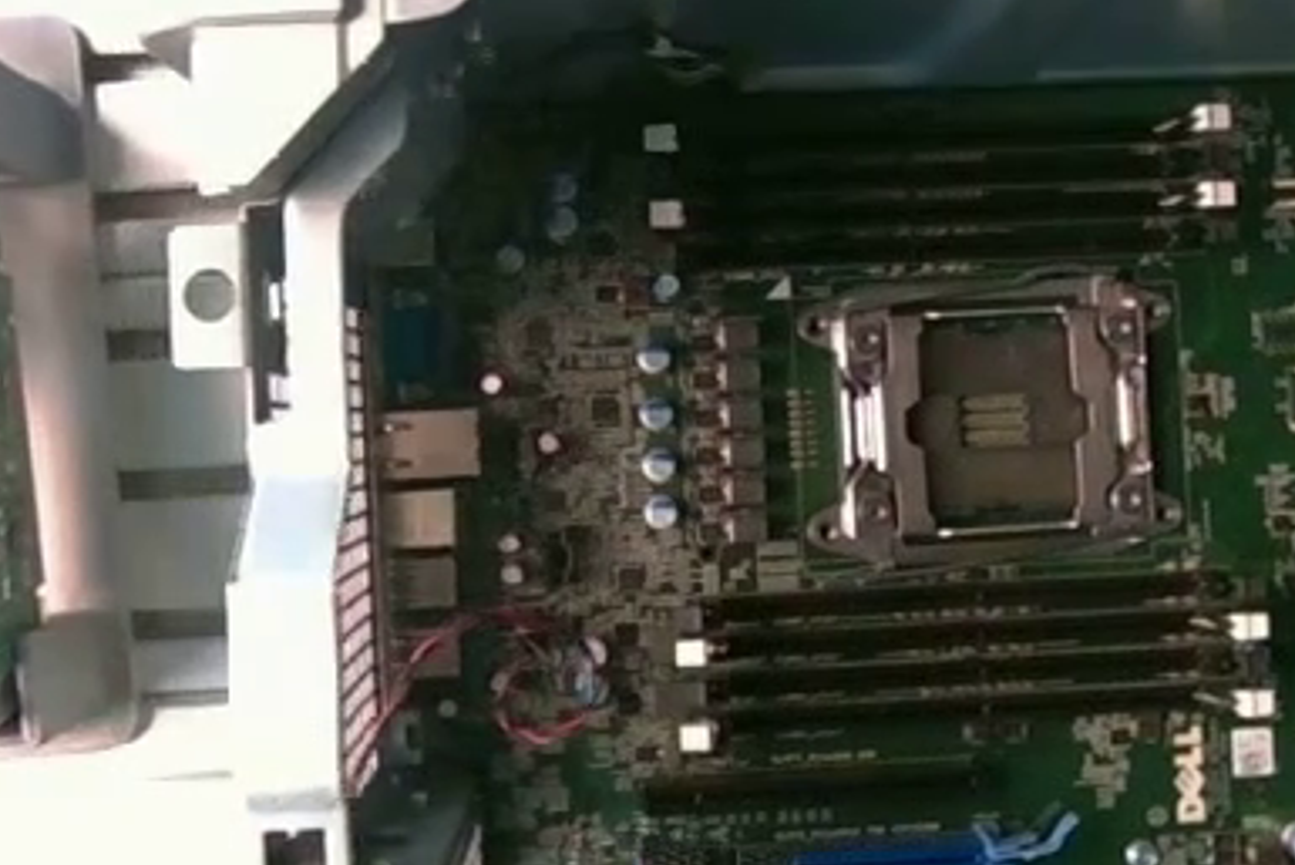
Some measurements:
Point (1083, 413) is 0.02 m above the tabletop.
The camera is 0.38 m above the tabletop.
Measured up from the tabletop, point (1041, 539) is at 0.02 m.
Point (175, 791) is 0.00 m above the tabletop.
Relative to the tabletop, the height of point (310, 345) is 0.15 m.
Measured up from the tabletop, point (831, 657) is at 0.02 m.
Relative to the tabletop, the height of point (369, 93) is 0.15 m.
